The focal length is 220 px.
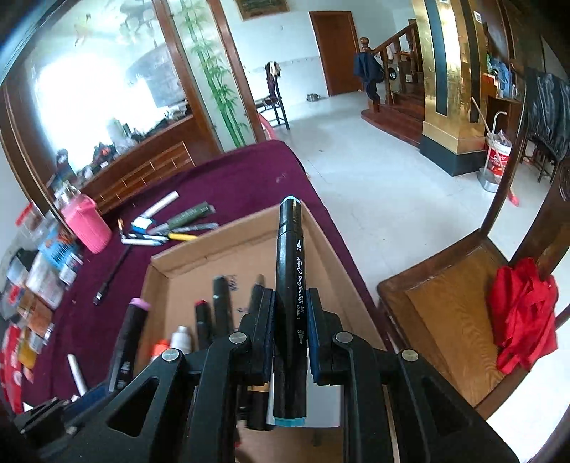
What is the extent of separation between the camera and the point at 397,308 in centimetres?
40.7

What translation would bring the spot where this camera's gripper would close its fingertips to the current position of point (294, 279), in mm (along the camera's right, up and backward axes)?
(3, 15, 11)

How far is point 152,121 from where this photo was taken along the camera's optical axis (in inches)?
35.81

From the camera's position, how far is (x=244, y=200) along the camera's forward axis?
348 millimetres

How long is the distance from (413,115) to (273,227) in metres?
2.650

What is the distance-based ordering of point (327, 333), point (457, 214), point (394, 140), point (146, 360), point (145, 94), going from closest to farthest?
1. point (327, 333)
2. point (146, 360)
3. point (145, 94)
4. point (457, 214)
5. point (394, 140)

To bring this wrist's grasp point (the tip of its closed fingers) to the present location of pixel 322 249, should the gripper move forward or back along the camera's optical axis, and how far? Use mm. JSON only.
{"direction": "forward", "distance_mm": 81}

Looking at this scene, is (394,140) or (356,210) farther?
(394,140)

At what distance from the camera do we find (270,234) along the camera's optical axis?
25.4 centimetres

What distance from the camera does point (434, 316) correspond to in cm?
36.8

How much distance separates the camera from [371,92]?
2.271 meters

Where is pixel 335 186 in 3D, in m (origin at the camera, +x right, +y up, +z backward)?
(0.376, 0.414, -1.616)

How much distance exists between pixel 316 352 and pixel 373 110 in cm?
325.0

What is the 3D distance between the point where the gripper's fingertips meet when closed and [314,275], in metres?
0.084

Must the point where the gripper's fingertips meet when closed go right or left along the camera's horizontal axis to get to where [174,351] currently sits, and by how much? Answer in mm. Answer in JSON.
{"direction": "left", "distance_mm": 43}

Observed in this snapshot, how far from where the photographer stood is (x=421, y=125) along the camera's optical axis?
5.954 ft

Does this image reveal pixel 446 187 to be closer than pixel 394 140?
Yes

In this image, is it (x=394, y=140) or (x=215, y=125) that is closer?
(x=215, y=125)

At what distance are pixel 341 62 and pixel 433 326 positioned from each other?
4969 millimetres

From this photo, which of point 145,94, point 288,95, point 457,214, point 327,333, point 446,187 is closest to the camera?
point 327,333

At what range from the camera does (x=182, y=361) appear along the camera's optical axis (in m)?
0.064

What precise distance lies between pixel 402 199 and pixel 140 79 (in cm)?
180.2

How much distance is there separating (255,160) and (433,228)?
118.3 cm

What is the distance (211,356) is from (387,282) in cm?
46.4

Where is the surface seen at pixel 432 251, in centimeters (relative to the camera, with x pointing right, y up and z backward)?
(81.2, -6.2, -102.0)

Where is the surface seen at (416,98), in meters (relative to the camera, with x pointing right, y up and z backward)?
(1.632, 1.788, -1.953)

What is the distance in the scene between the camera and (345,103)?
3299 millimetres
